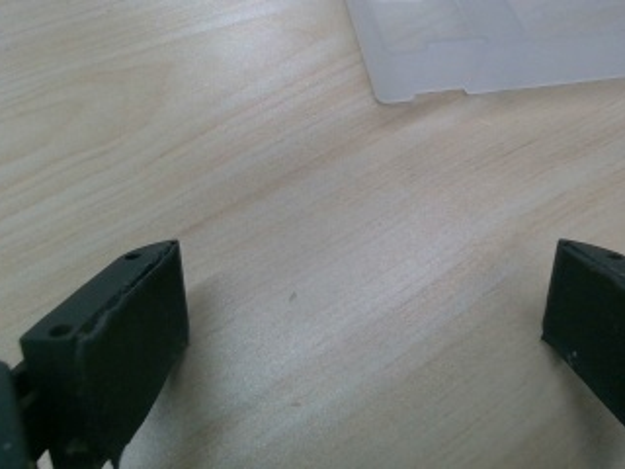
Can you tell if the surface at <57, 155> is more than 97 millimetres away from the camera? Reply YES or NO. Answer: YES
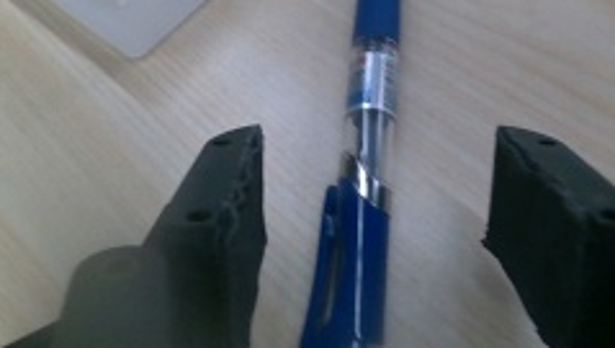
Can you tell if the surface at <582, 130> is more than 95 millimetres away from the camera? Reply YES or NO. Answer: YES
